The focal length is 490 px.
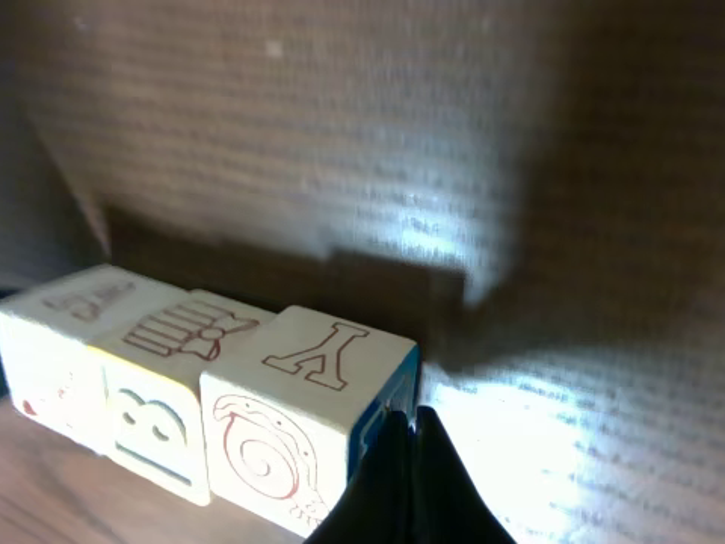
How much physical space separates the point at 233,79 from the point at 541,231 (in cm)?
7.0

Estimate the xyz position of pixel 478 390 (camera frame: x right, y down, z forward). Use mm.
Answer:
(25, 26, 105)

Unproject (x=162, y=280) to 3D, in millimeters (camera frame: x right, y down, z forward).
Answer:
(-52, 2, 133)

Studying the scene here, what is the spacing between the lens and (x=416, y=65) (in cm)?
8.7

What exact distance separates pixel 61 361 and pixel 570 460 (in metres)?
0.11

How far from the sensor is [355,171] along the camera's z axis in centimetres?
9.9

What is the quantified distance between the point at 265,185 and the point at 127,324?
0.04 m

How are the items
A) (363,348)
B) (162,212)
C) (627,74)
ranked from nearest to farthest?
(627,74) < (363,348) < (162,212)

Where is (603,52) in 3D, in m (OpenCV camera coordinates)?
(0.038, -0.035, 0.074)

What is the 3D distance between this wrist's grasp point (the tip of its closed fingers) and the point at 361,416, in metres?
0.02

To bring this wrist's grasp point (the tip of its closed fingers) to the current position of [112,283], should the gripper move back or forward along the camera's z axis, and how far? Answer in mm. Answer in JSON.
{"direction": "forward", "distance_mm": 32}

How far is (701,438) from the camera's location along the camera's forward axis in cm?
8.9

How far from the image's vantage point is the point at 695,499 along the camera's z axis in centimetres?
9.3

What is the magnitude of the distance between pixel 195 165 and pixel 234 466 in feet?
0.22

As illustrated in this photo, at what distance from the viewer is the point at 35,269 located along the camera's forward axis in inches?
6.02

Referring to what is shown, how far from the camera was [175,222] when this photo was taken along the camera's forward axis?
0.406 ft

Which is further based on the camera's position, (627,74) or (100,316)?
(100,316)

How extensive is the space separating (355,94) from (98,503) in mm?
181

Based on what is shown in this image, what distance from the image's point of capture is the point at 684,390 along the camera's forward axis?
87 millimetres

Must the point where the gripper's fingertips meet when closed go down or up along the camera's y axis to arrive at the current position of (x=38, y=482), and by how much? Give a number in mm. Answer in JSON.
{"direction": "down", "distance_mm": 49}

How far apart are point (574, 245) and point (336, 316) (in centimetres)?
5.4

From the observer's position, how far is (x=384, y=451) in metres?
0.07

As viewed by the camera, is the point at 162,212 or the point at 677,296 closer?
the point at 677,296

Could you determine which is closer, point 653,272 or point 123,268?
point 653,272

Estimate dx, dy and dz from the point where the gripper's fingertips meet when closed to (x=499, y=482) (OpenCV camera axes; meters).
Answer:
(0.025, 0.014, 0.017)

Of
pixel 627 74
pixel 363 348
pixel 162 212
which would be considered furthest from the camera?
pixel 162 212

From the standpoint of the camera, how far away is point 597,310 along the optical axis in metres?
0.09
